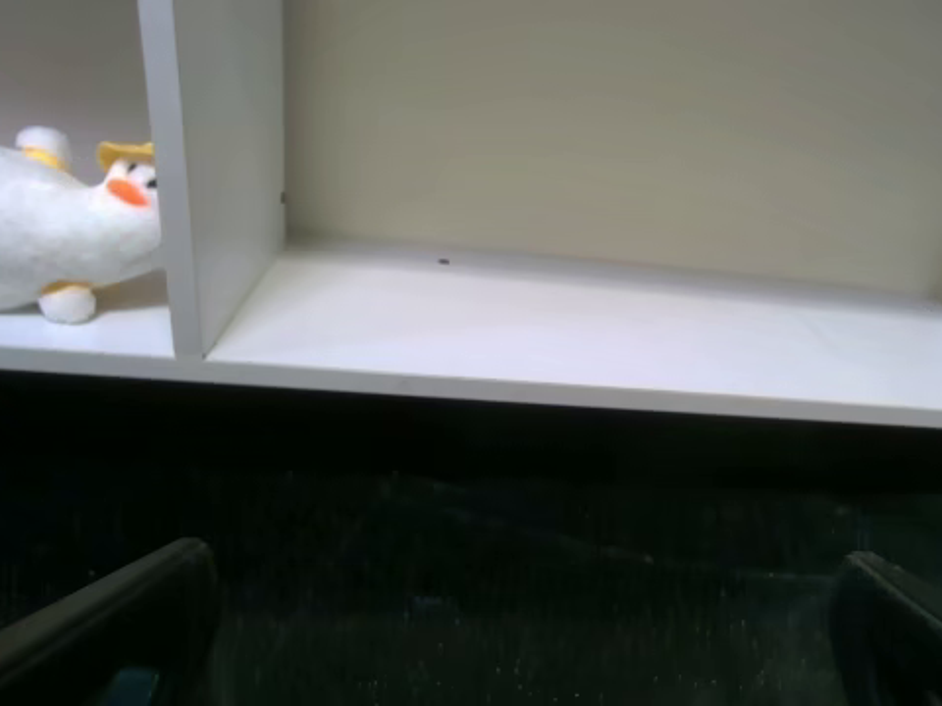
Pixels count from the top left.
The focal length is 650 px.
the white duck plush left/right of gripper: Left
the white duck plush depth along approach from the jaw tips: 202 mm
